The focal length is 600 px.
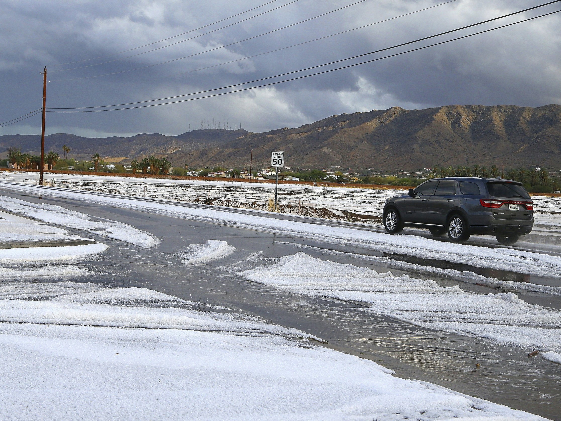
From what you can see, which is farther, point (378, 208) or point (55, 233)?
point (378, 208)

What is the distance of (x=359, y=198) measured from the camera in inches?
2149

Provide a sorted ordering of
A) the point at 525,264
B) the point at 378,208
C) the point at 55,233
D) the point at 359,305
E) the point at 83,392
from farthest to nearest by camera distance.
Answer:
the point at 378,208 → the point at 55,233 → the point at 525,264 → the point at 359,305 → the point at 83,392

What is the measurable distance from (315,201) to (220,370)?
139 ft

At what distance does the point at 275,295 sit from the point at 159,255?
14.9ft

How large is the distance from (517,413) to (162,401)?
2.65 metres

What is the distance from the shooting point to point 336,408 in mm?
4409

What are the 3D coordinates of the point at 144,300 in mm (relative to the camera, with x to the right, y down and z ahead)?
(-1801, 1198, 7879)

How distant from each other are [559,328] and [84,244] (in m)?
10.3

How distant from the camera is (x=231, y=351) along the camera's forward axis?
572 centimetres

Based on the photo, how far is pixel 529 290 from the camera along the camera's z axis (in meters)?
9.97

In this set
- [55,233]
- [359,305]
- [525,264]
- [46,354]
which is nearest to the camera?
[46,354]

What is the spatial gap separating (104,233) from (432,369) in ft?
42.1

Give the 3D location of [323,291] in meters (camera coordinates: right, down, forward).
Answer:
(0.66, 1.25, 9.16)

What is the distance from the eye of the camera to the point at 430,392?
15.9 ft

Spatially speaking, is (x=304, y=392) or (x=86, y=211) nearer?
(x=304, y=392)

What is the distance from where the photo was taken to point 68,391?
4.46 metres

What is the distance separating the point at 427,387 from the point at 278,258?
306 inches

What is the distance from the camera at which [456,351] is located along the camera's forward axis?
618cm

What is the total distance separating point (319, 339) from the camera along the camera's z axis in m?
6.39

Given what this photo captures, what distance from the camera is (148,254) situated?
41.6ft

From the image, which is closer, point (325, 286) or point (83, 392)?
point (83, 392)

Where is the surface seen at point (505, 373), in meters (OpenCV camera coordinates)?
(2.06, 1.49, 5.49)
